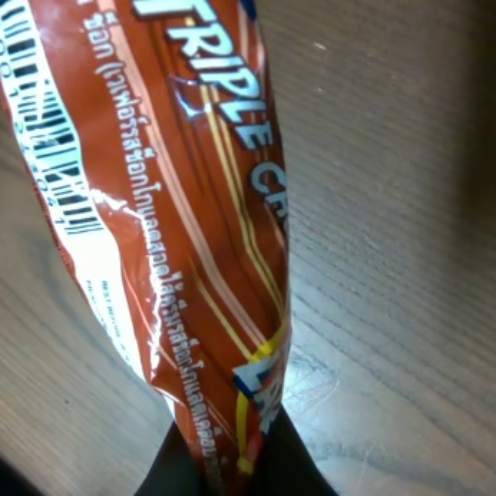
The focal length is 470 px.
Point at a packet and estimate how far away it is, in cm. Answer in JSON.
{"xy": [135, 86], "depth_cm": 4.8}
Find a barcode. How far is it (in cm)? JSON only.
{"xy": [43, 124], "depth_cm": 5.0}
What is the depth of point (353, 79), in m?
0.196
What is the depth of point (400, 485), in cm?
21.9
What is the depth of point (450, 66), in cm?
18.2
